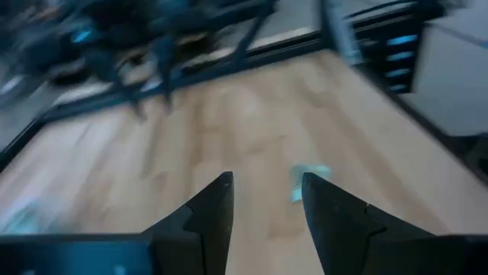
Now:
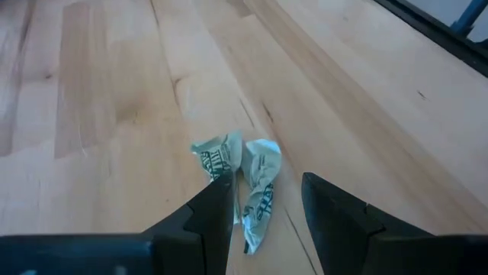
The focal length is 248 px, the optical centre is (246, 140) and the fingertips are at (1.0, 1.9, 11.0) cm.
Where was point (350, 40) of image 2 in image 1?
[375, 122]
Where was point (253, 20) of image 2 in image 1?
[323, 110]
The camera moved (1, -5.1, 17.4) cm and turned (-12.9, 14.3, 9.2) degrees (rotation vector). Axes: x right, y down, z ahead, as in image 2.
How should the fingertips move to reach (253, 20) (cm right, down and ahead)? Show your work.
In image 1: (323, 110)
Lens distortion: small, but there's too little parallax to triangulate reliably
Estimated depth ≈ 22.0 cm
Right of the camera = (x - centre x) · depth / focal length = (253 - 246) · 22.0 / 248 = 0.6 cm
Down from the camera = (y - centre y) · depth / focal length = (20 - 140) · 22.0 / 248 = -10.6 cm
From the fingertips = (right, down, depth) - fingertips = (0.6, -10.6, 22.0) - (1.0, 1.9, 11.0) = (-0.4, -12.5, 11.0) cm
If I closed now, would that point be between the fingertips? no
